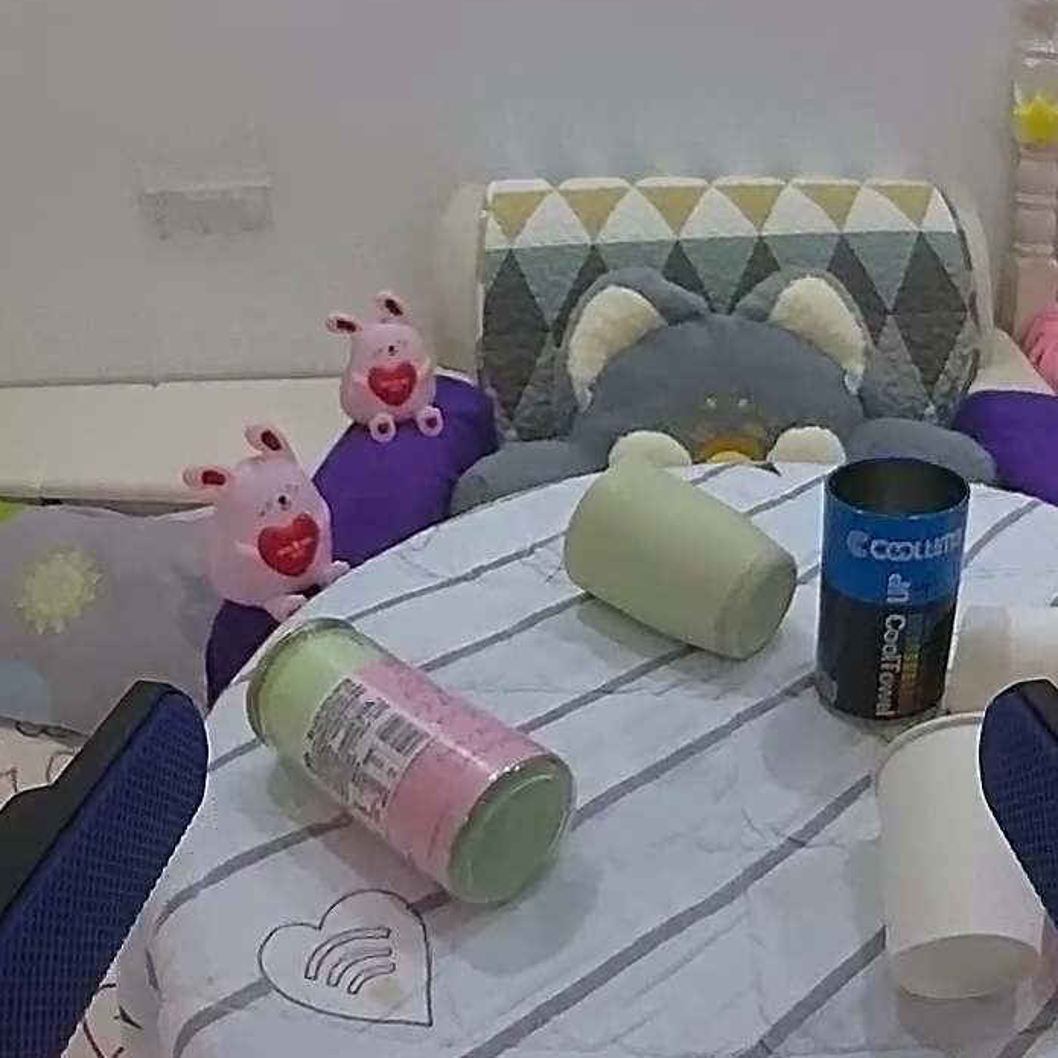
If this scene were split into depth-ordered layers for compositing, would the layer for the grey plush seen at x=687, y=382 sit below the layer for the blue metal cup?
yes
To put the blue metal cup on the opposite side of the grey plush in the camera's view, should it be moved left or right?
left
If the wrist turned the camera away from the blue metal cup, would it be turning left or right?
left
Considering only the pale green roll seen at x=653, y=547 and the grey plush, is the grey plush in the background or the foreground?
the background
In a top-to-bottom list of what's in the photo, would the grey plush be placed ahead of the blue metal cup?
yes
